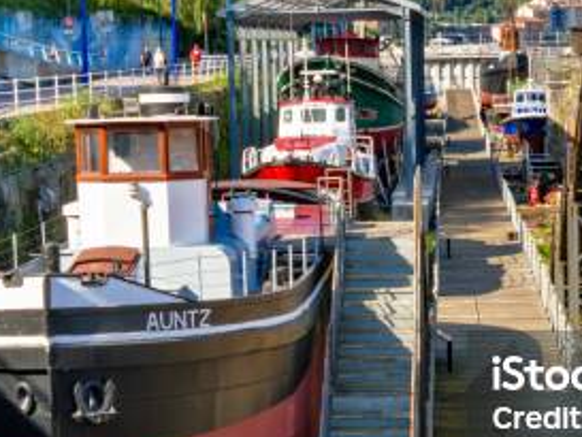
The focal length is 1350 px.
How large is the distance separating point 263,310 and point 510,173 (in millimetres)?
32837

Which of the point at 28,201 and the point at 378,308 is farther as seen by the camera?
the point at 28,201

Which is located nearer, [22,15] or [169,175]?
[169,175]

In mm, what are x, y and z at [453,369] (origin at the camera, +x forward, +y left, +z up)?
(21004, -2538, -2372)

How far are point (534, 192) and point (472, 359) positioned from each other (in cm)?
2032

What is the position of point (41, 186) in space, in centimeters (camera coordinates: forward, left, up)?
(2767, 506, 65)

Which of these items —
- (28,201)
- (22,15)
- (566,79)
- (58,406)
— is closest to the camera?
(58,406)

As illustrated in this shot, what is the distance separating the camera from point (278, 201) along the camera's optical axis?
2282 cm

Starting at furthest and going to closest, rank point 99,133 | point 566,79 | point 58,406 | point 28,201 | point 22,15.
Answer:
point 566,79 → point 22,15 → point 28,201 → point 99,133 → point 58,406

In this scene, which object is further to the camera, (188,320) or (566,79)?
(566,79)

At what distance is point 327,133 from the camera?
105ft

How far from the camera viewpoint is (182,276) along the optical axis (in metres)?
17.2

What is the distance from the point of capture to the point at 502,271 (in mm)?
28051

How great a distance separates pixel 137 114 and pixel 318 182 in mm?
7812

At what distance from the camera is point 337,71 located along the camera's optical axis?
3554 cm

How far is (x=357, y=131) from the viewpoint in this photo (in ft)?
118

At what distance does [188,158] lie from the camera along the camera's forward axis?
17.4 meters

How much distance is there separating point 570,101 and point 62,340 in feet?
122

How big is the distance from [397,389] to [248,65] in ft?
74.1

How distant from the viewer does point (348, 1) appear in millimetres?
33248

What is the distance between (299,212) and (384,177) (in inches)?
639

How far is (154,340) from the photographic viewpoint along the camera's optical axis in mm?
13996

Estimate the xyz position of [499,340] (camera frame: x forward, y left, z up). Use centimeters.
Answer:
(2227, -347, -202)
